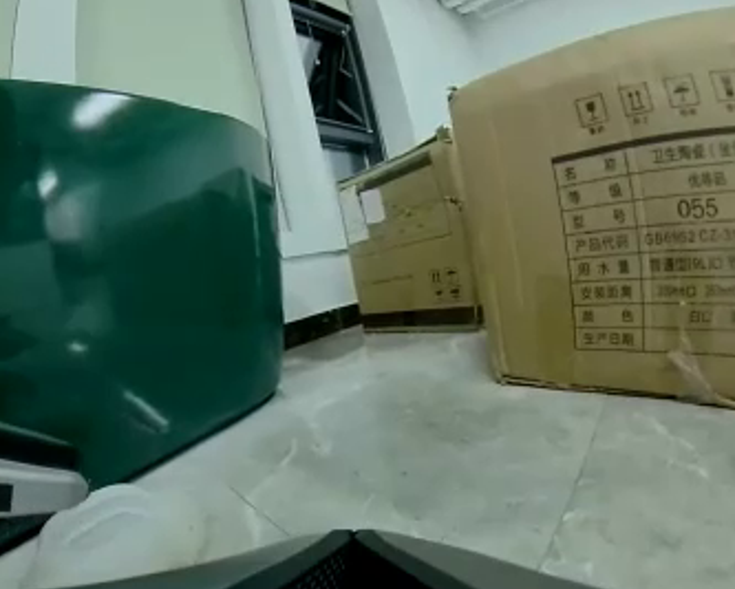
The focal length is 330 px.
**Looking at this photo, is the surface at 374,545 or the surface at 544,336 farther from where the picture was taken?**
The surface at 544,336.

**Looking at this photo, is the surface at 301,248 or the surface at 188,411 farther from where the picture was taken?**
The surface at 301,248.

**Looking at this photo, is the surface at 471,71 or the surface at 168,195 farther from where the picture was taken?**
The surface at 471,71.

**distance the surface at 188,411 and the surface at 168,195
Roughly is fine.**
~320 mm.

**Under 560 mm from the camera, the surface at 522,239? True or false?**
True.

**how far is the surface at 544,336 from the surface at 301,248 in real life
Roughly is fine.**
~1010 mm.

